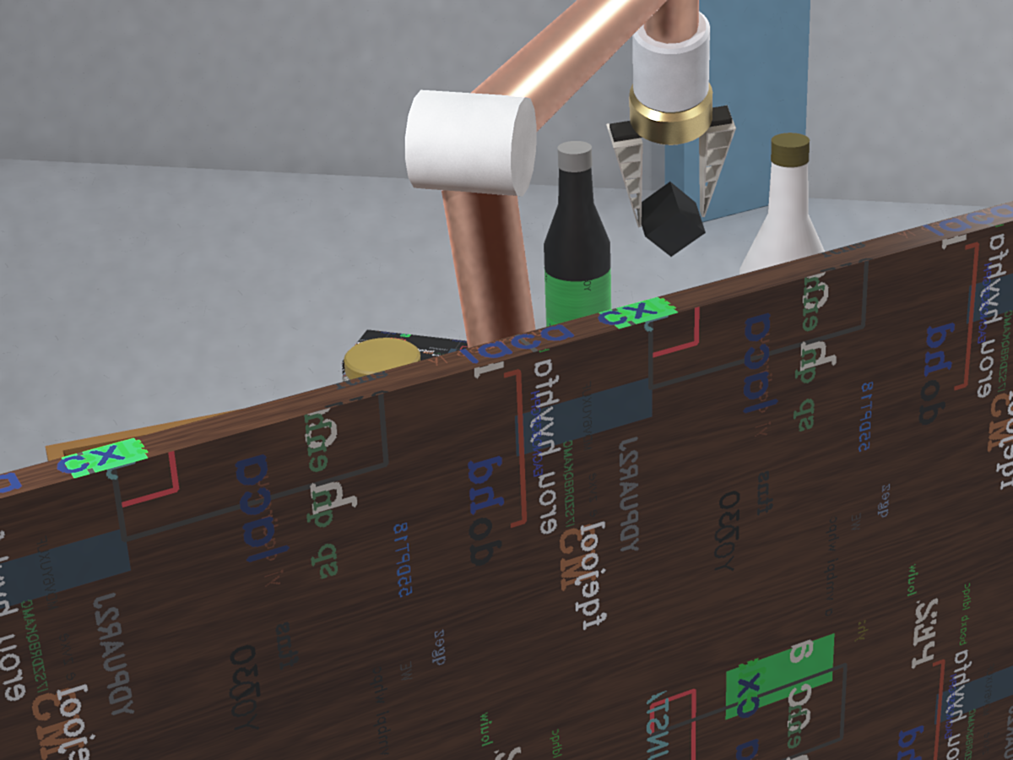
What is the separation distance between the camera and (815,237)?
1.63 metres

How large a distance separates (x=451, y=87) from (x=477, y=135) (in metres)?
3.05

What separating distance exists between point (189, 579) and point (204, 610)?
0.066 feet

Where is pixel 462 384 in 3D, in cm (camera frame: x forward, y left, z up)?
(96.1, 2.1, -0.2)

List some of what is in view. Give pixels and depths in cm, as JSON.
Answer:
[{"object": "block", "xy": [671, 219], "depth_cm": 179.0}]

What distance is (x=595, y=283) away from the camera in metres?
1.82

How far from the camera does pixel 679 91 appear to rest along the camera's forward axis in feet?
5.46

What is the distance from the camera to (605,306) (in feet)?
6.04

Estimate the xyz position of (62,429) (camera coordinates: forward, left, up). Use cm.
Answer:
(340.9, 74.3, -8.3)

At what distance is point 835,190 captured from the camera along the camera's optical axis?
4096mm

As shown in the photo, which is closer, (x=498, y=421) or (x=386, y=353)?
(x=498, y=421)

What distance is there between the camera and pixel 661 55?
1.64m

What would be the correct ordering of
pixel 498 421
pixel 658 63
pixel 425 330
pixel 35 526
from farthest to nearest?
pixel 425 330 → pixel 658 63 → pixel 498 421 → pixel 35 526

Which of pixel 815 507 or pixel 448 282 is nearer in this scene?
pixel 815 507

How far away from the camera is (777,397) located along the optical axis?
1057 mm

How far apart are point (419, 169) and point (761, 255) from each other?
52.8 cm

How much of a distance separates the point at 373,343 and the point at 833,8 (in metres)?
2.40

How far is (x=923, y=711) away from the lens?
48.02 inches
